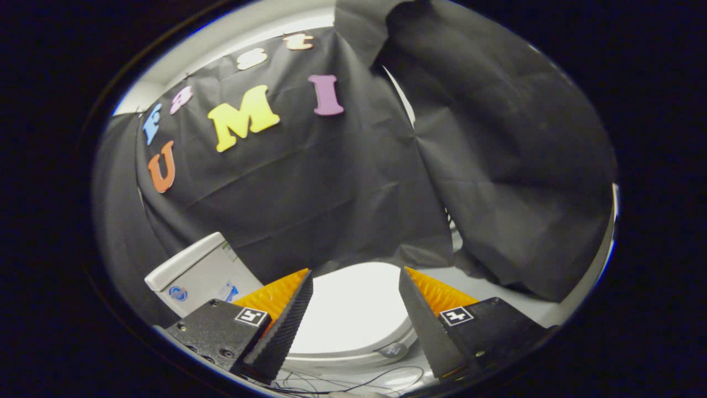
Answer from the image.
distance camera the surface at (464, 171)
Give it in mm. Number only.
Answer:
610
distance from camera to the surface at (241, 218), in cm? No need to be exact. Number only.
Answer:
87
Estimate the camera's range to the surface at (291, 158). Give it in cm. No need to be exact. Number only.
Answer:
87
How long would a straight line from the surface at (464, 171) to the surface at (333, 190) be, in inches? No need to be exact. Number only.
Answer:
27
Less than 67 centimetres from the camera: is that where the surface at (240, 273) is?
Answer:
yes
